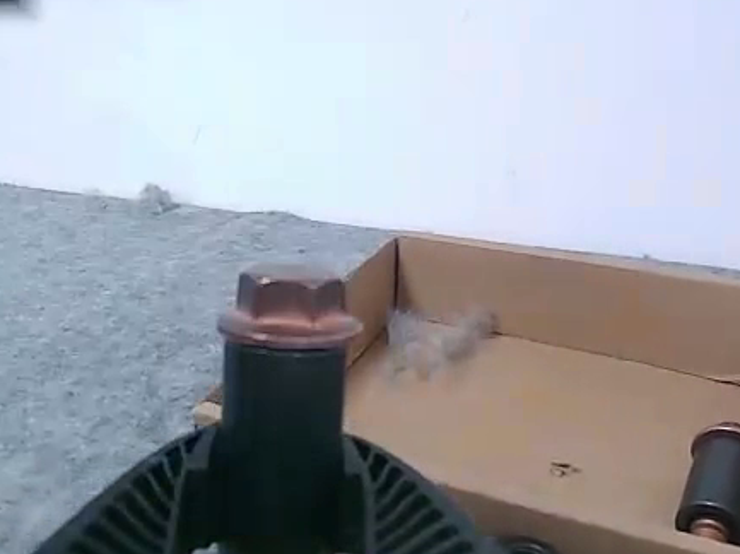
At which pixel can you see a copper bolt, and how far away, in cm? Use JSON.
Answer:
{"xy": [286, 308], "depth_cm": 10.4}

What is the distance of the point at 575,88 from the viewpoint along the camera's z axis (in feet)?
1.36

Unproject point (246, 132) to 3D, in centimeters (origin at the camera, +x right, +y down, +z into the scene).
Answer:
(-8.2, -9.6, 51.2)

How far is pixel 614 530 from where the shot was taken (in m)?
0.17

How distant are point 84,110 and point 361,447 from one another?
0.52 m

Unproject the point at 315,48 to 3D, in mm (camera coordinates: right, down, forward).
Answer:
(-33, -138, 467)

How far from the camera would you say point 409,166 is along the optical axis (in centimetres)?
47.1

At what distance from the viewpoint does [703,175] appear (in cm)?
40.4

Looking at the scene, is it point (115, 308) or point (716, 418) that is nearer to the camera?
point (716, 418)

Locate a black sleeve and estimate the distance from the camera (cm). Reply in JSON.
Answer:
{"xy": [279, 424], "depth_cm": 10.5}

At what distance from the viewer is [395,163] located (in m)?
0.47

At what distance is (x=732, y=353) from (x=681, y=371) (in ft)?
0.07

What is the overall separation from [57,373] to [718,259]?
33.5 cm

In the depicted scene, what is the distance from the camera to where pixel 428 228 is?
0.48m

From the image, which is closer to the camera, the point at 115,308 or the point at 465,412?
the point at 465,412

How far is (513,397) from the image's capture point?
0.30m

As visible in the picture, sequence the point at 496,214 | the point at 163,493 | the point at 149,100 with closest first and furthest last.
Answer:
the point at 163,493, the point at 496,214, the point at 149,100

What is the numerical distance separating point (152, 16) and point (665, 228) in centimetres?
34.6

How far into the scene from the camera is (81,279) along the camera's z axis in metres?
0.43
